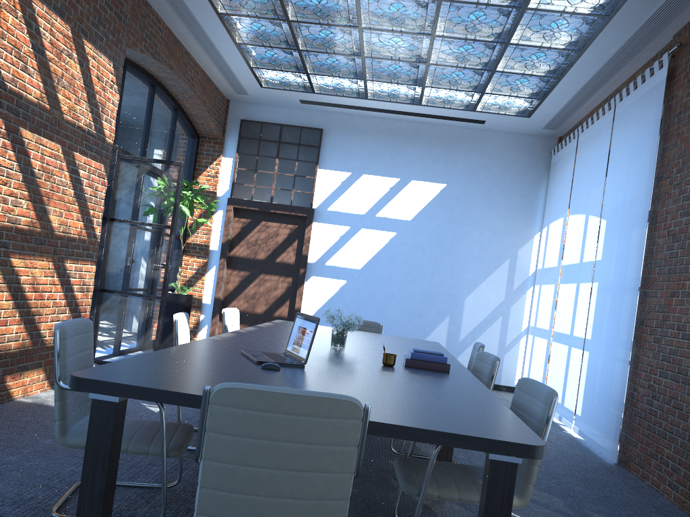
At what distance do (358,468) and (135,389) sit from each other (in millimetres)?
876

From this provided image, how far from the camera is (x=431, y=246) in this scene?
9.34 m

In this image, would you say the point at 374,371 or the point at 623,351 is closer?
the point at 374,371

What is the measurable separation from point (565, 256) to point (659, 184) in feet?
7.84

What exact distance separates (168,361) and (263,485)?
110 centimetres

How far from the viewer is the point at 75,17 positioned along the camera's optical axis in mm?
4997

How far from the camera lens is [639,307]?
5.48 meters

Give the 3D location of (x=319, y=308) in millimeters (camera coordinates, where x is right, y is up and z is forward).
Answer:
(-400, -417, 9443)

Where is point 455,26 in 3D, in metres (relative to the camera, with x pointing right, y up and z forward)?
(1.11, 2.57, 5.99)

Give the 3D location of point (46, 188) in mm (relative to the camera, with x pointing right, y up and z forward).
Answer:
(-2458, 771, 4922)

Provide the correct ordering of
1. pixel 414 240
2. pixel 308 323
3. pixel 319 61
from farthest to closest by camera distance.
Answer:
1. pixel 414 240
2. pixel 319 61
3. pixel 308 323

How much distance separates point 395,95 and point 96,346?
510cm

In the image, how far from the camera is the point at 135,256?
22.9 feet

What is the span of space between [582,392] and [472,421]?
181 inches

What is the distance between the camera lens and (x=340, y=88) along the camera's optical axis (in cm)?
834

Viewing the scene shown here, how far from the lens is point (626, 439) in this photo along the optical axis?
17.6 ft

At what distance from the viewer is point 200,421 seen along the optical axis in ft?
6.39

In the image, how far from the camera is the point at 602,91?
714 cm

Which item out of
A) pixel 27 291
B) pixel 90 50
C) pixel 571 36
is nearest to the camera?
pixel 27 291

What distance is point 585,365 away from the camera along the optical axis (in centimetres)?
648

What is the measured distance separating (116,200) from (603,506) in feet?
19.3

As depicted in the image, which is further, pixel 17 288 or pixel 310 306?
pixel 310 306

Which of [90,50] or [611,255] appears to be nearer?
[90,50]
